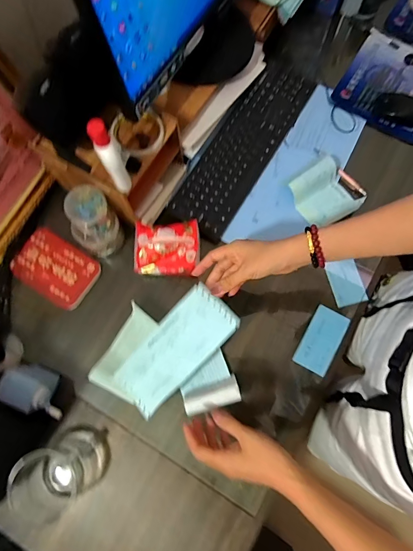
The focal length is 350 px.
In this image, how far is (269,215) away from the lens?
707mm

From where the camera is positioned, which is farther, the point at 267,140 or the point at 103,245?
the point at 267,140

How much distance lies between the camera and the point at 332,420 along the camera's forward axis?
616 mm

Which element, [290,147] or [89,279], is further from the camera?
[290,147]

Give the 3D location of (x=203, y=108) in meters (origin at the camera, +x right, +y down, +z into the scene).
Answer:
(-0.006, -0.324, 0.676)

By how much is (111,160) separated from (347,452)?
0.596 m

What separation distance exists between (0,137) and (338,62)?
34.45 inches

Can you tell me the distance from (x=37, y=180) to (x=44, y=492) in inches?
22.19

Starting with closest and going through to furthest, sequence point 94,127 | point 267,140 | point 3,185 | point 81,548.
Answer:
point 94,127 → point 81,548 → point 3,185 → point 267,140

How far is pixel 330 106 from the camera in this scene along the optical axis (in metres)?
0.767

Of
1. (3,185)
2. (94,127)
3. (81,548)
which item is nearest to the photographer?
(94,127)

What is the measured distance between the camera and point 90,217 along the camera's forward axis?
60.1cm

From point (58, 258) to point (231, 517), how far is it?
22.14 inches

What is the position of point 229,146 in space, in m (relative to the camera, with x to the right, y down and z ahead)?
(0.048, -0.271, 0.730)

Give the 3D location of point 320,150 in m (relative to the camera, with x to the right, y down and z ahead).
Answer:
(0.244, -0.266, 0.741)

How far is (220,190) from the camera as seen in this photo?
0.705 metres

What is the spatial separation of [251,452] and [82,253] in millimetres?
478

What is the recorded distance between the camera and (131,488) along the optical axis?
59.3 cm

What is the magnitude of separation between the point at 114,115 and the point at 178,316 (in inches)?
14.48

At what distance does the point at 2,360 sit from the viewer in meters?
0.647

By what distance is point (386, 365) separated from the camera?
46.3 centimetres

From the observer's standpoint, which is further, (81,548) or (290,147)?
(290,147)

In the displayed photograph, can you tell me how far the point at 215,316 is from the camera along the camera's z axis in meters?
0.543
